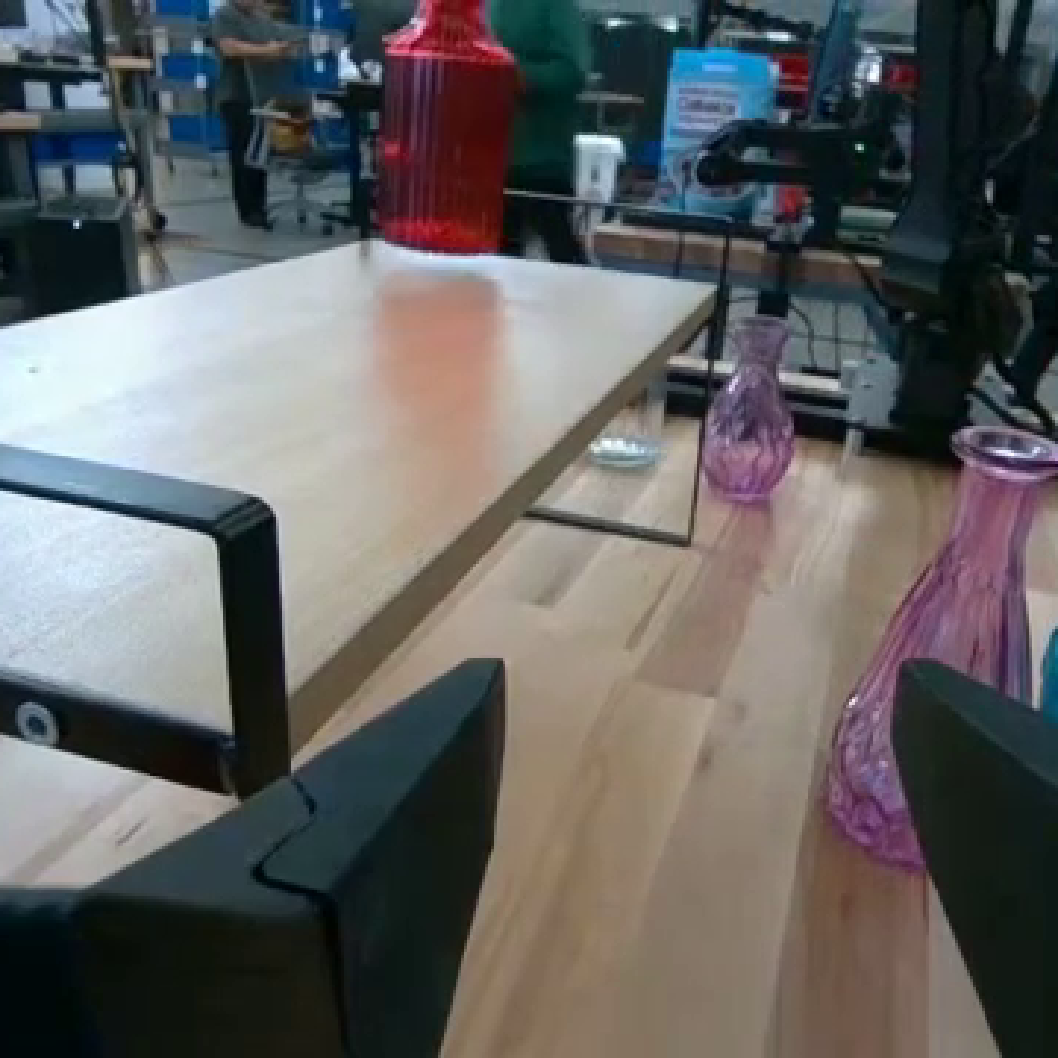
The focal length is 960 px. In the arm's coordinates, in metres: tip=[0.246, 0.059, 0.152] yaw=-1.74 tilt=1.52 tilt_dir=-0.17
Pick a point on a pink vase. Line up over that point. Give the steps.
Pink vase: pixel (956, 627)
Going straight down, the gripper lands: below the picture
Error right in the picture ≈ 0.098 m
Error up in the picture ≈ 0.173 m
Picture right, in the arm's axes = (cos(yaw), sin(yaw)) = (cos(-1.74), sin(-1.74)) = (-0.168, -0.986)
Picture up, in the arm's axes = (-sin(yaw), cos(yaw)) = (0.986, -0.168)
Move = error right * picture right + error up * picture up = 0.098 * (-0.168, -0.986) + 0.173 * (0.986, -0.168) = (0.154, -0.126) m
New position = tip + move = (0.246, 0.059) + (0.154, -0.126) = (0.400, -0.067) m
Distance to move = sqrt(0.154^2 + (-0.126)^2) = 0.199 m
Lined up before the move (within 0.02 m)? 0.199 >= 0.02, so no
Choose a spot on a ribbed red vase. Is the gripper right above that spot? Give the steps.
Ribbed red vase: pixel (448, 119)
Going straight down, the gripper lands: below the picture
Error right in the picture ≈ -0.096 m
Error up in the picture ≈ 0.366 m
Picture right, in the arm's axes = (cos(yaw), sin(yaw)) = (cos(-1.74), sin(-1.74)) = (-0.168, -0.986)
Picture up, in the arm's axes = (-sin(yaw), cos(yaw)) = (0.986, -0.168)
Move = error right * picture right + error up * picture up = -0.096 * (-0.168, -0.986) + 0.366 * (0.986, -0.168) = (0.377, 0.033) m
New position = tip + move = (0.246, 0.059) + (0.377, 0.033) = (0.623, 0.092) m
Distance to move = sqrt(0.377^2 + 0.033^2) = 0.378 m
Lined up (within 0.02 m)? 0.378 >= 0.02, so no
